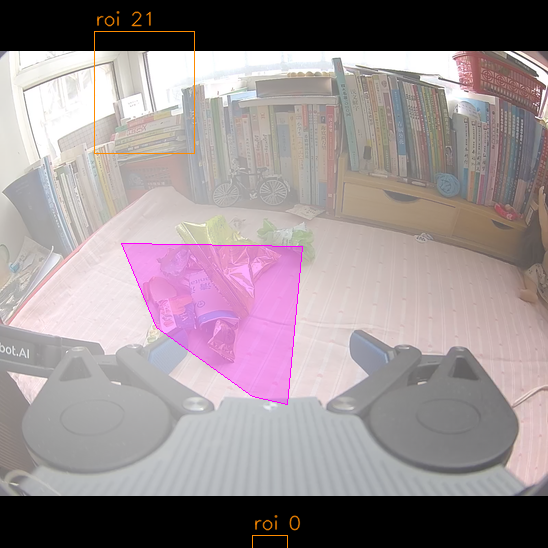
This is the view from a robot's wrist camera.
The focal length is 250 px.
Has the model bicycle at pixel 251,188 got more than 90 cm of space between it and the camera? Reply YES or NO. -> NO
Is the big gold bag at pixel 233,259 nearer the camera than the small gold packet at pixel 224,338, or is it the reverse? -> the small gold packet
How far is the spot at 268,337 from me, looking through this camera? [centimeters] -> 30.9 cm
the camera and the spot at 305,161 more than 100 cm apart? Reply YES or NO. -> NO
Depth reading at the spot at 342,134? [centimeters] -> 43.5 cm
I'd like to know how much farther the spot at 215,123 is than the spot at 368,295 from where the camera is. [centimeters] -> 14.6 cm
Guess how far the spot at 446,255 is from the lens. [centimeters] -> 39.6 cm
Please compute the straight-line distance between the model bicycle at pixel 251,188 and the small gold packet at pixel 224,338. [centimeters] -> 39.0 cm
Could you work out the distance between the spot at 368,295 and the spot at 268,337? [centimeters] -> 15.4 cm
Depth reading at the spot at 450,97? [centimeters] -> 32.4 cm
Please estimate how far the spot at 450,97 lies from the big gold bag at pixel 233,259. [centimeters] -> 52.7 cm
